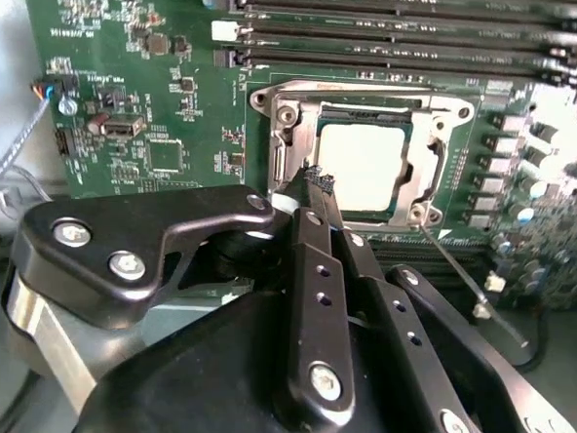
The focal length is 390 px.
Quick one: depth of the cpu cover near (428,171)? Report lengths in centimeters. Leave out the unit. 18.2
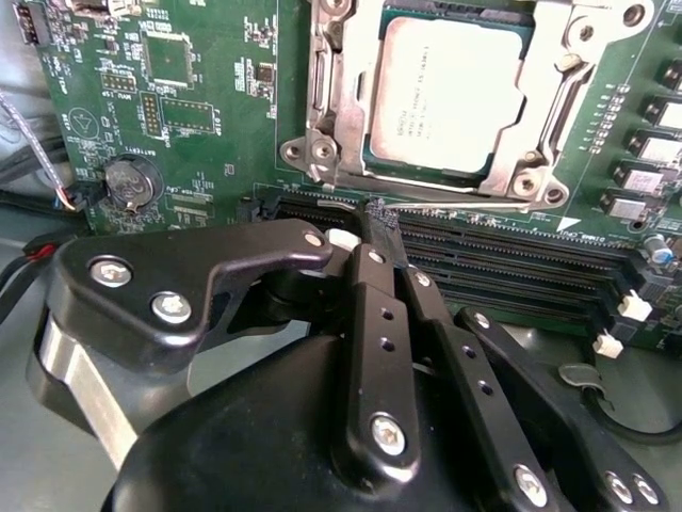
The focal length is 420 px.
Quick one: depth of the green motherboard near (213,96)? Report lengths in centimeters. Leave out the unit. 14.8
